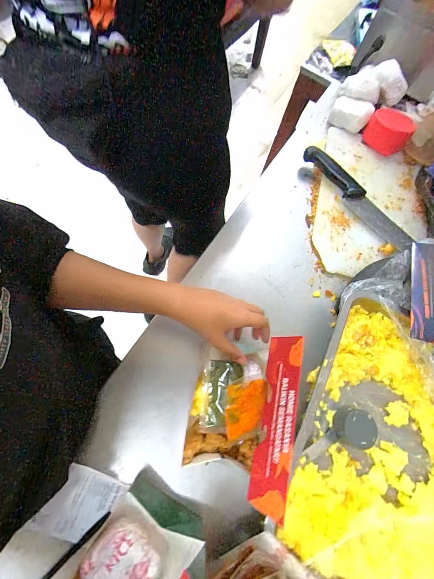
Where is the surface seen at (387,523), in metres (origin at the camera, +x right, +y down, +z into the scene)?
(0.229, 0.315, 0.361)

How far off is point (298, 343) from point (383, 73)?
0.657 m

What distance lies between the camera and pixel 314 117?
0.640 meters

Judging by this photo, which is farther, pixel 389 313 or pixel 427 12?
pixel 427 12

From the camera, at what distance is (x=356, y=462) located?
1.317 feet

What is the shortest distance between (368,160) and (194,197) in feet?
1.534

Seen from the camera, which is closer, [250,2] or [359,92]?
[250,2]

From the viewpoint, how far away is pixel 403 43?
2.094 feet

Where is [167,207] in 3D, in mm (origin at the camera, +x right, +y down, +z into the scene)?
(-159, -263, 858)

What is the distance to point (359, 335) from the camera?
0.436m

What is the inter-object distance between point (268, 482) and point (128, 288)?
0.844 feet

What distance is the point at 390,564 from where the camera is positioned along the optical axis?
13.44 inches

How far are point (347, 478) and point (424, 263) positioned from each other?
36.0cm

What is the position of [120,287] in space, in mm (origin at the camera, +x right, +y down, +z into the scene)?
(-119, -3, 330)

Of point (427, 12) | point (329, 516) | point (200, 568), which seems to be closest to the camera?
point (200, 568)

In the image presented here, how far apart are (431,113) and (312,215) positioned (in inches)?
12.07

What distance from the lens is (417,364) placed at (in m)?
0.435

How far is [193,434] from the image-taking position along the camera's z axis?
0.385m

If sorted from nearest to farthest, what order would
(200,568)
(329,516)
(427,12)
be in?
(200,568), (329,516), (427,12)

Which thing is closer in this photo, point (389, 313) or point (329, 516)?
point (329, 516)

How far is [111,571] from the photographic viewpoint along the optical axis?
304mm

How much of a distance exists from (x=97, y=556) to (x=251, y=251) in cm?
46.8

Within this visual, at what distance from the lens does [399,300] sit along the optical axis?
0.447 m
